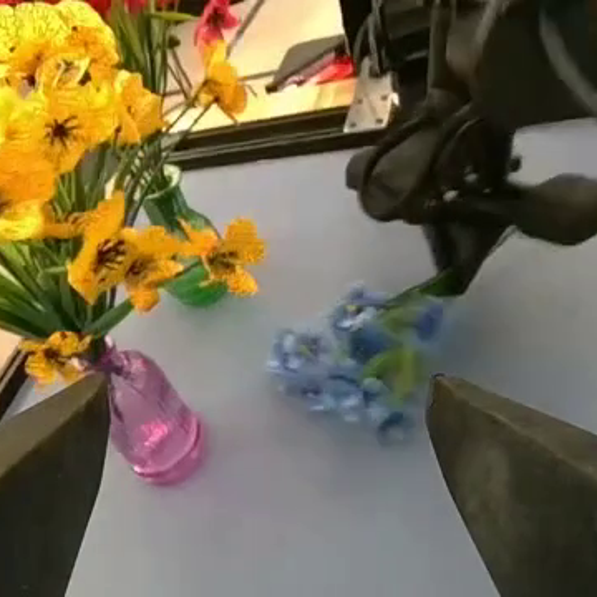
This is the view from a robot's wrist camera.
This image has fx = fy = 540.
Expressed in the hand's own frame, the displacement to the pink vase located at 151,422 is 6 cm left, 15 cm down and 23 cm forward.
